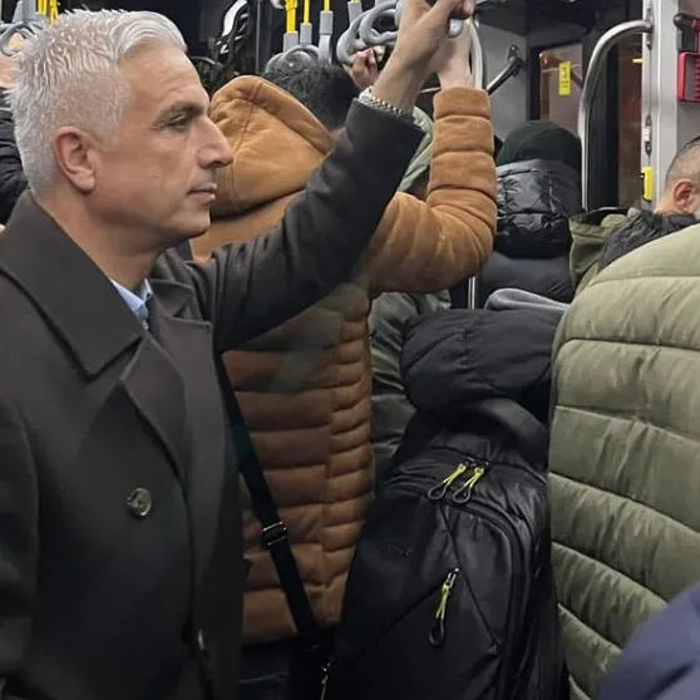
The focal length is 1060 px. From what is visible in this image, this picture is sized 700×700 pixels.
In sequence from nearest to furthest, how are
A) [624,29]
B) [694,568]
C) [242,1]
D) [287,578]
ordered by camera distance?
[694,568] → [287,578] → [624,29] → [242,1]

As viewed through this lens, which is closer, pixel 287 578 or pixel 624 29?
pixel 287 578

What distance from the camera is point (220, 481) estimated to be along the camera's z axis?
1434mm

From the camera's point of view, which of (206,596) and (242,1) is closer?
(206,596)

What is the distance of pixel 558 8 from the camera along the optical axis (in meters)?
4.74

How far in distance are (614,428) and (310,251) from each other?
0.64 metres

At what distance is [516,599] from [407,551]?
0.20 meters

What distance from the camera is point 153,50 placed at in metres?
1.48

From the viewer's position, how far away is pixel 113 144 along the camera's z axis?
1417mm

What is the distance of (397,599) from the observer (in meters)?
1.82

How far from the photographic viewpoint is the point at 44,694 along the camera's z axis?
1229 mm

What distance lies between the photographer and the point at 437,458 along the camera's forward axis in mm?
1930

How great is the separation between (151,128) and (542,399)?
87 centimetres

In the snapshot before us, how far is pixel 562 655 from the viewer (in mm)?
1796

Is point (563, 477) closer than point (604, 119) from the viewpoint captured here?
Yes

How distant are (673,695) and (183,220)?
1098mm

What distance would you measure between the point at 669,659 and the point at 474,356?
142cm

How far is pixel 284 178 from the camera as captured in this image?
192 centimetres

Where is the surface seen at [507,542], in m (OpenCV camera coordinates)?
(0.25, 0.31, 1.77)

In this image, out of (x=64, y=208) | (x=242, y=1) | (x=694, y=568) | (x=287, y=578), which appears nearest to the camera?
(x=694, y=568)

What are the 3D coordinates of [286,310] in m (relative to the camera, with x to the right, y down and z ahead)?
(-0.11, -0.07, 1.80)

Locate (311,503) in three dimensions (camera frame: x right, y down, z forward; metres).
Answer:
(-0.07, 0.27, 1.92)
